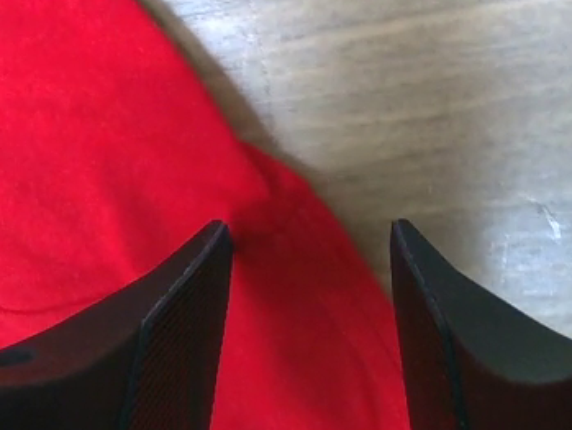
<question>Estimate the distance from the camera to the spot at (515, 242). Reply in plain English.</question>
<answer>Seen from the camera, the spot at (515, 242) lies at a depth of 16 cm.</answer>
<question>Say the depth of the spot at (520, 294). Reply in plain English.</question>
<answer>From the lens, the spot at (520, 294) is about 16 cm away.</answer>
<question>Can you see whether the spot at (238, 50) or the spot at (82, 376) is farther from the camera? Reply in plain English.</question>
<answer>Comparing the spot at (238, 50) with the spot at (82, 376), the object at greater depth is the spot at (238, 50).</answer>
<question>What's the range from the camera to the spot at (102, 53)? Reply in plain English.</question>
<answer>The spot at (102, 53) has a depth from the camera of 16 cm.</answer>
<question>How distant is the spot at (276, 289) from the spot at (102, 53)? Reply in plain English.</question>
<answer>The spot at (276, 289) lies at a distance from the spot at (102, 53) of about 7 cm.</answer>
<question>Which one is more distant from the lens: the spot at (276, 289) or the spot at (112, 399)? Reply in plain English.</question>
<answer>Of the pair the spot at (276, 289) and the spot at (112, 399), the one farther out is the spot at (276, 289).</answer>
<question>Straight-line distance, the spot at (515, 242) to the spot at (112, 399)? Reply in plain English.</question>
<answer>Between the spot at (515, 242) and the spot at (112, 399), the distance is 11 cm.</answer>
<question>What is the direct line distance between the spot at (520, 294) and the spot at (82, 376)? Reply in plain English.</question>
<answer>The segment joining the spot at (520, 294) and the spot at (82, 376) has a length of 12 cm.</answer>
